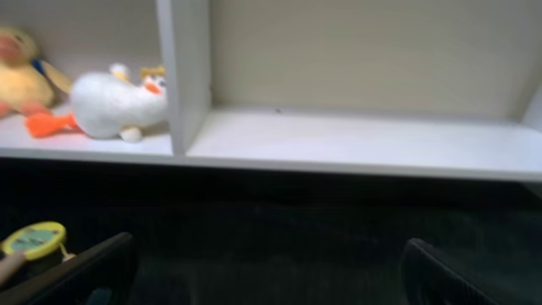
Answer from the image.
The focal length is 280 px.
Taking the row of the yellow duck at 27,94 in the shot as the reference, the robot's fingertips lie below it.
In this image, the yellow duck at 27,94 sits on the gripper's left.
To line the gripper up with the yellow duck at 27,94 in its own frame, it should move 327 millimeters to the left and 28 millimeters down.
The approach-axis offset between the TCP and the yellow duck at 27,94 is 281 millimeters.
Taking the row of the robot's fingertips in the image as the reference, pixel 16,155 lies above it.
